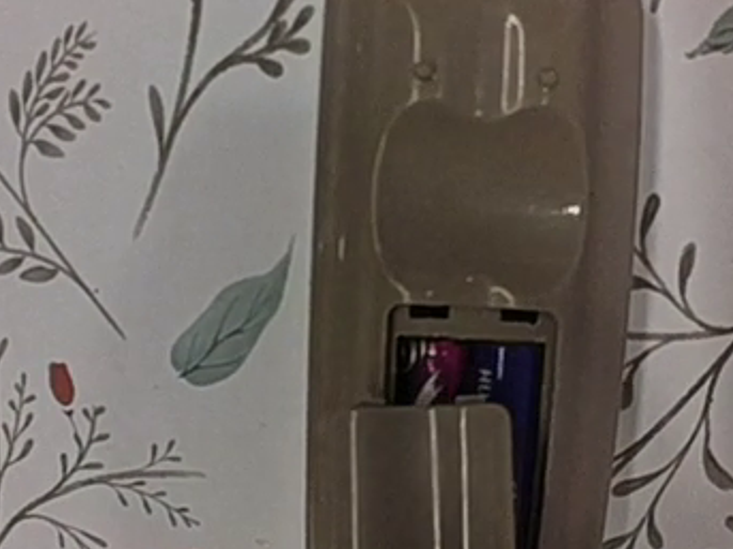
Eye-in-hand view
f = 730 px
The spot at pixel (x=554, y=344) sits 101 mm from the camera.
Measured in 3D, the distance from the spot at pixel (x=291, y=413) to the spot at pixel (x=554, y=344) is 50 mm.
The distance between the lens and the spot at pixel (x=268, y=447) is 129 mm.
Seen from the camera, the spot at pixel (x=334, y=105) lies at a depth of 105 mm.
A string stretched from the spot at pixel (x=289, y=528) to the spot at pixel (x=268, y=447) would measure 17 mm.
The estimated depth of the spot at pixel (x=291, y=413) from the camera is 128 mm.
